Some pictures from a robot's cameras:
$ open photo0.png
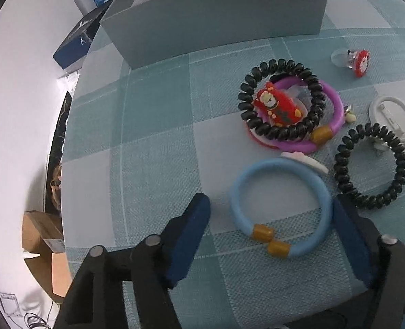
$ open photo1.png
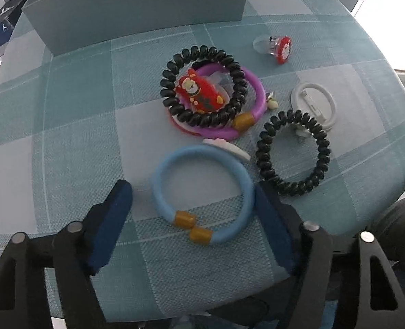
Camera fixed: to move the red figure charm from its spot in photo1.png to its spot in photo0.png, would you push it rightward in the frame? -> yes
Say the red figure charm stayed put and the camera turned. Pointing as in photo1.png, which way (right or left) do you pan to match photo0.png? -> left
